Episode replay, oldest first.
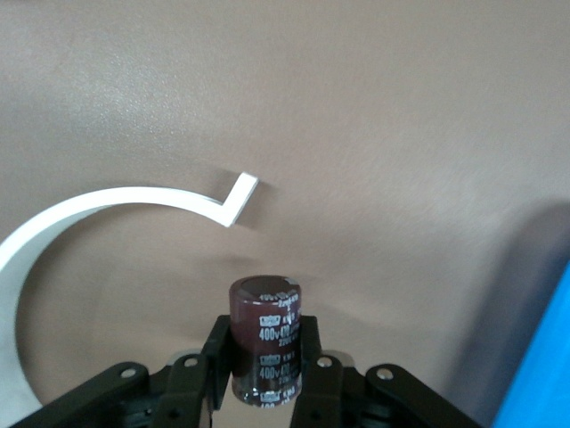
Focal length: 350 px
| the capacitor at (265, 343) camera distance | 130 mm |
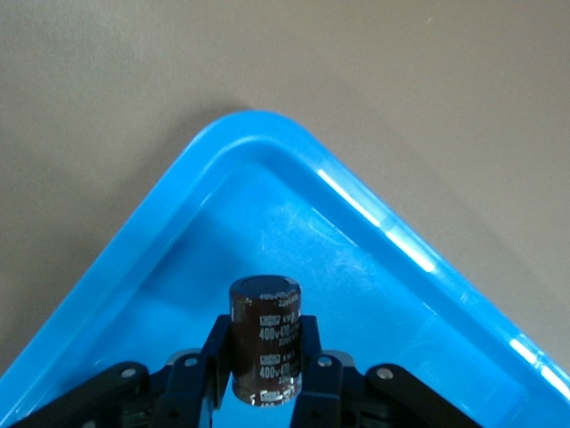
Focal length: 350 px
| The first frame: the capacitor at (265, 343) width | 25 mm |
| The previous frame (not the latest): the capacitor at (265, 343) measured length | 51 mm |
